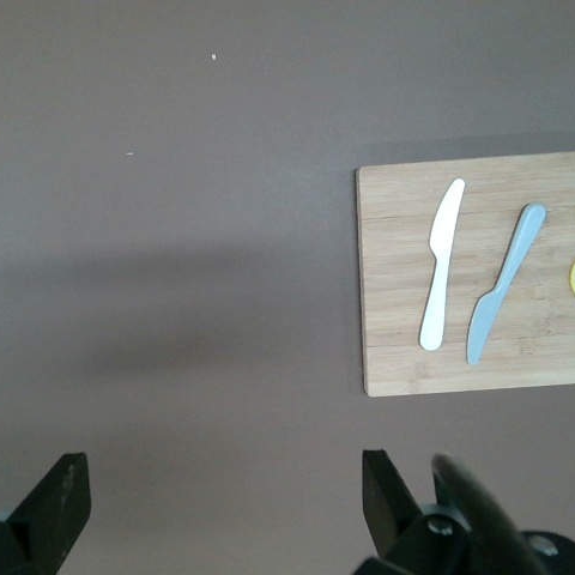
Input: Work out how much the end effector should move sideways and vertically to point at the white knife at 442,230. I need it in cm. A rough figure will do.
Output: right 20 cm / up 8 cm
Input: Looking down the gripper's axis, how far ahead of the tips is the white knife at 442,230 (cm)? A rough figure will do.
Output: 31 cm
